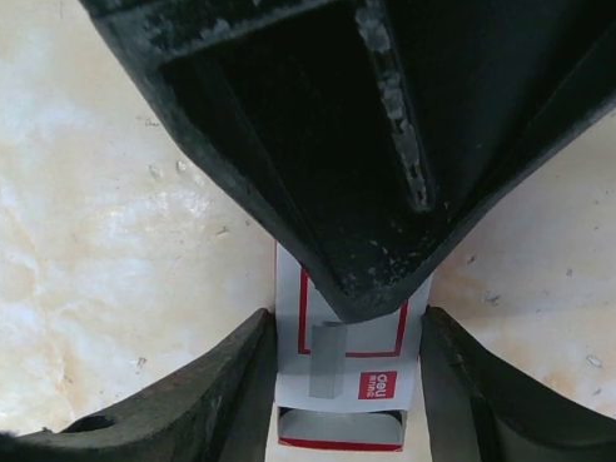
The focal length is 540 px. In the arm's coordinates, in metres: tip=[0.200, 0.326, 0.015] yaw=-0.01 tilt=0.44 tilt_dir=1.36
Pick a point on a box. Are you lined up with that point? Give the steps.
Box: pixel (344, 363)
Going straight down, the gripper lands at: (351, 317)
Error right in the image ≈ -0.003 m
Error up in the image ≈ -0.008 m
Image right, in the arm's axes = (cos(yaw), sin(yaw)) = (cos(-0.01), sin(-0.01)) = (1.000, -0.010)
Image up, in the arm's axes = (-sin(yaw), cos(yaw)) = (0.010, 1.000)
Move = error right · image right + error up · image up = -0.003 · (1.000, -0.010) + (-0.008) · (0.010, 1.000) = (-0.003, -0.008) m
Goal = tip + move = (0.200, 0.326) + (-0.003, -0.008) = (0.197, 0.318) m
Distance to move = √((-0.003)² + (-0.008)²) = 0.009 m
Lined up (within 0.02 m)? 0.009 < 0.02, so yes
